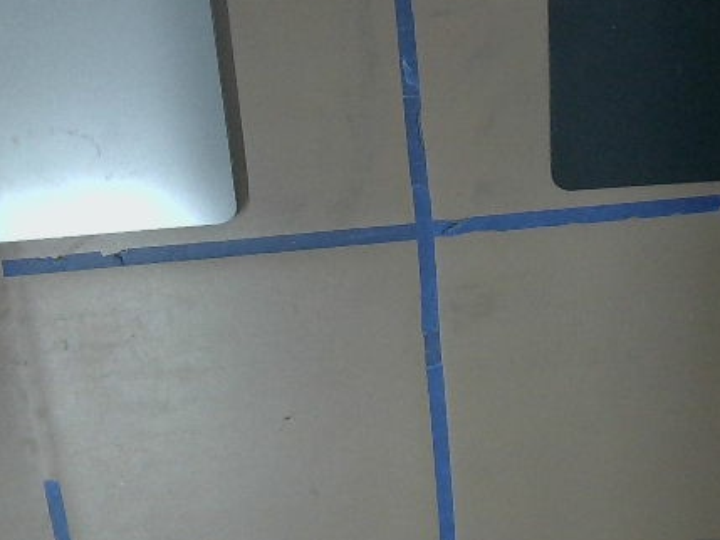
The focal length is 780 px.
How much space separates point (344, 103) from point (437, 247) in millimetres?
99

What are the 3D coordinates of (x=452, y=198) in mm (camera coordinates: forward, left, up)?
(454, -54, 42)

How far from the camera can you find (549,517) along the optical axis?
496mm

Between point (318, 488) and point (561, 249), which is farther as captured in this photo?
point (318, 488)

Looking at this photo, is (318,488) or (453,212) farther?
(318,488)

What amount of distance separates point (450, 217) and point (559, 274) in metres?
0.07

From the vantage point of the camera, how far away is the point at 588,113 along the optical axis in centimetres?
43.9

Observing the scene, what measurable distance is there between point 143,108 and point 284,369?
17.3 centimetres

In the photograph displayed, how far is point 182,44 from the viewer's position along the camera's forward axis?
0.43 m

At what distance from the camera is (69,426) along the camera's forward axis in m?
0.49

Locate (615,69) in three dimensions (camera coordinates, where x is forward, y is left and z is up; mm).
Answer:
(433, -143, 112)

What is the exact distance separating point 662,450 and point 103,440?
351mm

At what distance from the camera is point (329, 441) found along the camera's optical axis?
1.604 ft

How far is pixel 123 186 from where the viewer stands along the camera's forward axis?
1.481 feet

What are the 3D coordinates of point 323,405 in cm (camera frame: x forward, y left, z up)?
(48.4, 2.3, -8.4)

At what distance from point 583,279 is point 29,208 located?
0.33 metres

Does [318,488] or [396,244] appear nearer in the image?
[396,244]

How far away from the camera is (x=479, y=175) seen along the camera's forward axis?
451 mm

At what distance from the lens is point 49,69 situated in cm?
43.9

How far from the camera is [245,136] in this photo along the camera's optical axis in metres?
0.45

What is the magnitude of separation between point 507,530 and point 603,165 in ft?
0.79
